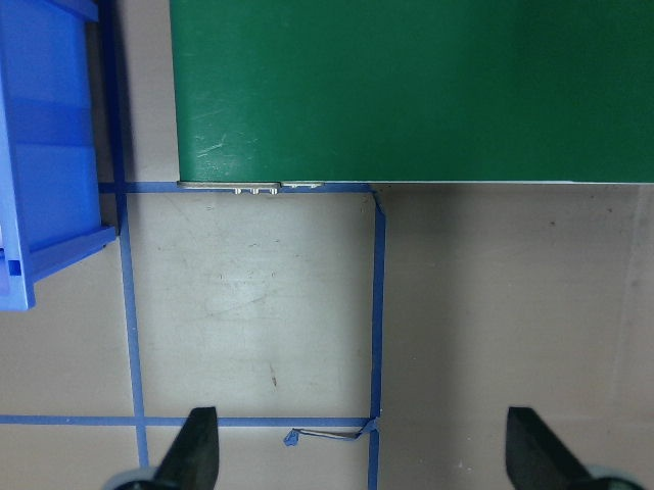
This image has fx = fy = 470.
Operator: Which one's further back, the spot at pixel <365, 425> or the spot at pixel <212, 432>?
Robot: The spot at pixel <365, 425>.
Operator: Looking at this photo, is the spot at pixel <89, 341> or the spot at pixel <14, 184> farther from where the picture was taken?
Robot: The spot at pixel <89, 341>.
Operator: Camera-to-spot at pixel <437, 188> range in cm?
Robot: About 43.5 centimetres.
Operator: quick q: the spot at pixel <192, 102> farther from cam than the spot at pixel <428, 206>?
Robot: No.
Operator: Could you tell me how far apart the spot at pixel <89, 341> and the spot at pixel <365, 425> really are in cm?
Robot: About 28.8 centimetres.
